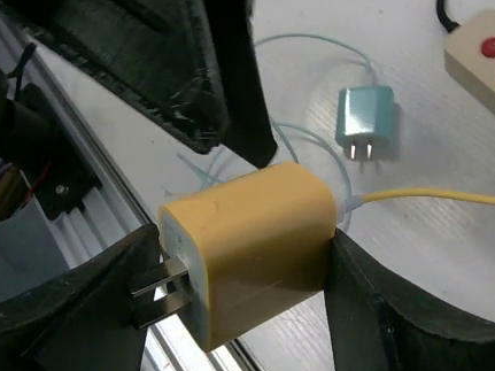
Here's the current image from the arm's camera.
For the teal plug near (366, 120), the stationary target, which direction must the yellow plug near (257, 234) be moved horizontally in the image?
right
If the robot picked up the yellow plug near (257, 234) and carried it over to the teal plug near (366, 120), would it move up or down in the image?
up
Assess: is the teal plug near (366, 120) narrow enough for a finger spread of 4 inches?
Yes.
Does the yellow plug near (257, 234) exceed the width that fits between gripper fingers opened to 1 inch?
Yes.
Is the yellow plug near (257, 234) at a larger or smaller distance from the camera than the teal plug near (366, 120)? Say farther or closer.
closer
